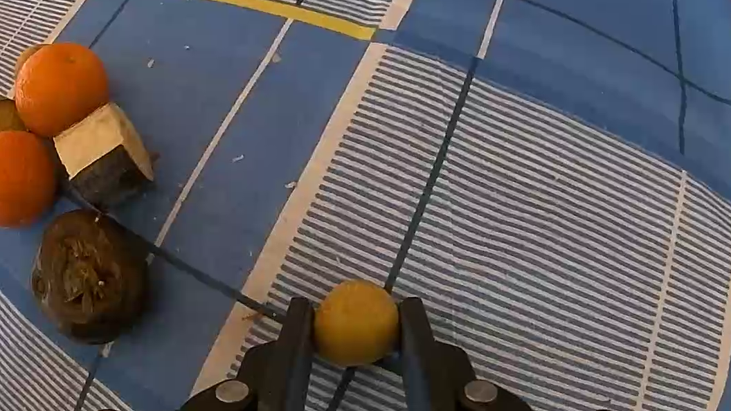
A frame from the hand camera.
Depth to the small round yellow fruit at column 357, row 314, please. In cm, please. 10.9 cm
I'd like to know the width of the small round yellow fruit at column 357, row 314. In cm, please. 2.2 cm
